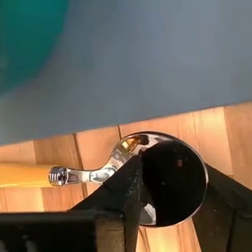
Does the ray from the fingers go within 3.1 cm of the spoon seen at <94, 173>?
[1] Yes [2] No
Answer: [2]
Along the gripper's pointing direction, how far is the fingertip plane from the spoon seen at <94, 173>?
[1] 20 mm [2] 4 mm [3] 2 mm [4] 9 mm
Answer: [1]
